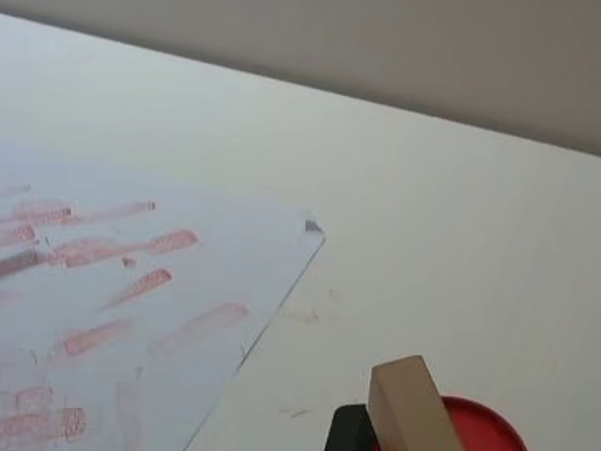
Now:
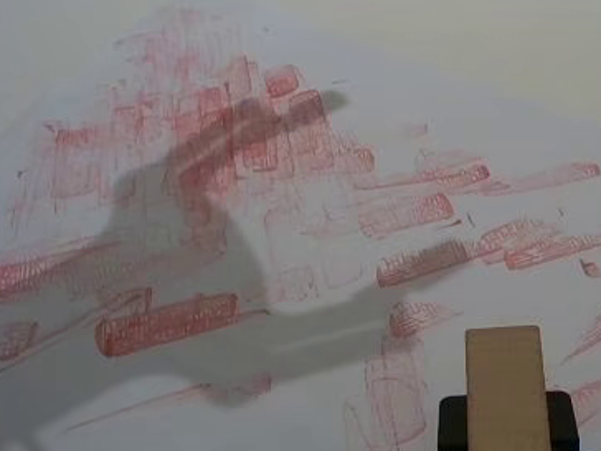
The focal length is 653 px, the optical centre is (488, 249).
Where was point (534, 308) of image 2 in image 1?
[78, 286]
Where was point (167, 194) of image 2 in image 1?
out of view
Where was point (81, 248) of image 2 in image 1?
out of view
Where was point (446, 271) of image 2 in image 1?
[17, 271]
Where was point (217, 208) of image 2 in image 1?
out of view
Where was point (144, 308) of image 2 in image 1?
out of view
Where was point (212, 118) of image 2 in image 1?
out of view
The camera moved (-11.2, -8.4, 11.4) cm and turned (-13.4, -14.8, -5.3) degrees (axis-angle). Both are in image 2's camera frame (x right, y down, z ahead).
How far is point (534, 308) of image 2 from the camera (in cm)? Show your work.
Match in image 1: (78, 286)
Lens distortion: small
Without the rotation = (78, 286) rotated by (13.4, 14.8, 5.3) degrees = (285, 109)
Shift in x = 285 - 534 = -249 px
Pixels from centre = 285 - 488 = -203 px
Depth = (focal length * move right - pixels from centre * move ahead) / shift = (653 * (-11.2) - (-203) * 11.4) / (-249) = (-7313.6 - (-2314.2)) / (-249) = -4999.4 / (-249) = 20.1 cm
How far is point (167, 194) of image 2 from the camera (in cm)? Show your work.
Match in image 1: out of view, so can't triangulate
Depth ~ 22.7 cm
